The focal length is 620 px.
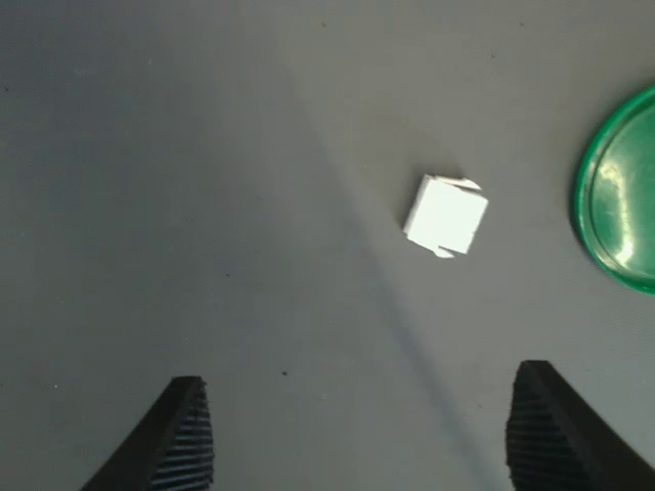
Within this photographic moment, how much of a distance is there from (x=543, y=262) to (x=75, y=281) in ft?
0.614

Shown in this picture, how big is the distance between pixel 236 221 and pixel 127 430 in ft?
0.339

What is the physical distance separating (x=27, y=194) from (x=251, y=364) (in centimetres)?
10.9

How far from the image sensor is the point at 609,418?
0.919 feet

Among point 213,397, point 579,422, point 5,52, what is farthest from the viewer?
point 213,397

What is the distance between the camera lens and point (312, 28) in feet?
0.730

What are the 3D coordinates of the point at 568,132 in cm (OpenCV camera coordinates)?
(9.2, -4.3, 24.0)

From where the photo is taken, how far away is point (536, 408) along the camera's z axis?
102 mm

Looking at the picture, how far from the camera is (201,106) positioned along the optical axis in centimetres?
22.8

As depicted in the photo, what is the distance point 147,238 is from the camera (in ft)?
0.791

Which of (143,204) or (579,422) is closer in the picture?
(579,422)

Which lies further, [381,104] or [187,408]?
[381,104]

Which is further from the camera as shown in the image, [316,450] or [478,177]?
[316,450]

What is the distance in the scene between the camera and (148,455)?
0.298 ft

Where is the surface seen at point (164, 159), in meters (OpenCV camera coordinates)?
(-0.061, -0.032, 0.232)

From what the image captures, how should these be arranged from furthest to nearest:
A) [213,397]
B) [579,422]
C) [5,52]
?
[213,397], [5,52], [579,422]

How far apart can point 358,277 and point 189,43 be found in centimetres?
10.9

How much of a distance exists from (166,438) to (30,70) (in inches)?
6.85

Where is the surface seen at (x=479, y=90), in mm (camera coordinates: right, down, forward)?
(56, -58, 233)

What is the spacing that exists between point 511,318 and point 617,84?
0.100 meters

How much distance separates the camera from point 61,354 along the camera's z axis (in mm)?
253

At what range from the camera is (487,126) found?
0.777ft

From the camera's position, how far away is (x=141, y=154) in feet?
0.759
